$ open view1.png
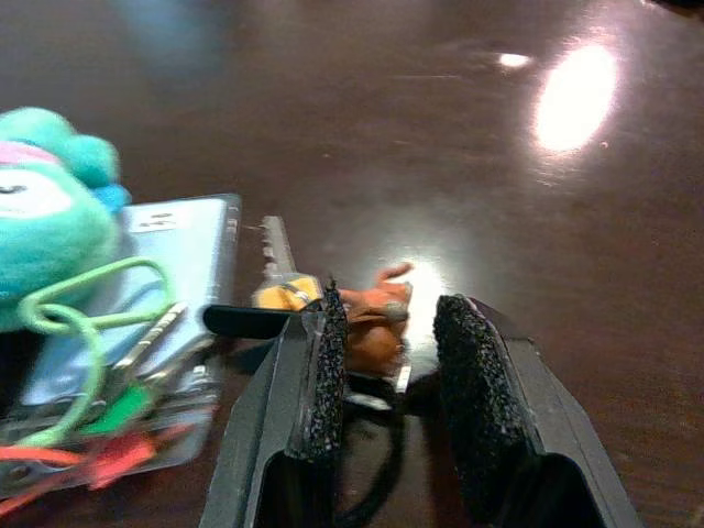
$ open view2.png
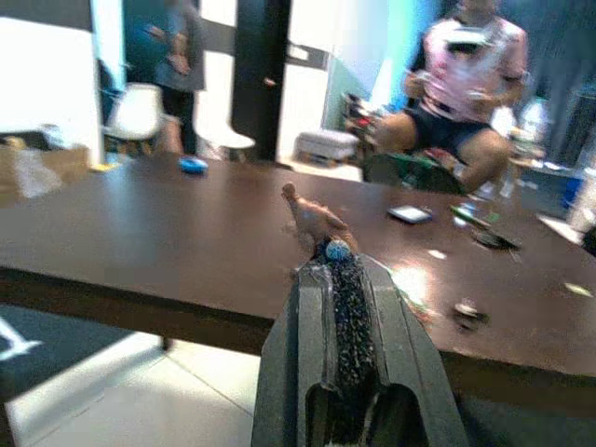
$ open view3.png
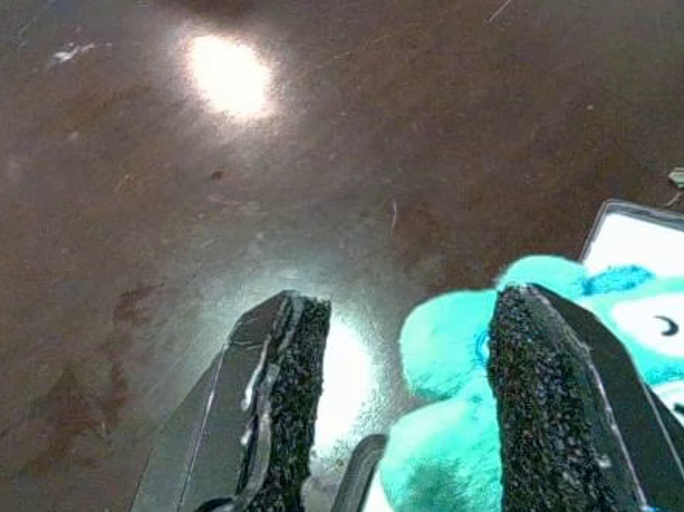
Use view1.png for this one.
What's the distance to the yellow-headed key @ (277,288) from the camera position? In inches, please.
5.8
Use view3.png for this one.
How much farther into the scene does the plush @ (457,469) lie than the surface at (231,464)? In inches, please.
2.6
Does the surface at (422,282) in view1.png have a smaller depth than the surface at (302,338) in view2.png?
Nope
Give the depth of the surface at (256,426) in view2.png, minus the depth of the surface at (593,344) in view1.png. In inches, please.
-2.6
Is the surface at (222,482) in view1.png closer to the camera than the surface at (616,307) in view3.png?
Yep
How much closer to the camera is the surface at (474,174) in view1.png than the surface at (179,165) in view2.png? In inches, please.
31.9
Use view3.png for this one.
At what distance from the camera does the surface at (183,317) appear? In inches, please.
9.1
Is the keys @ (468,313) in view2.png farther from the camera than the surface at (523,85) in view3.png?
Yep
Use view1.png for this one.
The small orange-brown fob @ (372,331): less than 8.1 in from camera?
Yep
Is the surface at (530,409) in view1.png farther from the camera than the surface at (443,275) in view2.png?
Nope
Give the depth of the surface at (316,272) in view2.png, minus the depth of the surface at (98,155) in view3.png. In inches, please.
-8.2
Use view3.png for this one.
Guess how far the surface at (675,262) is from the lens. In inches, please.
7.2
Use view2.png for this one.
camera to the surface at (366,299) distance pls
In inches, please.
3.3
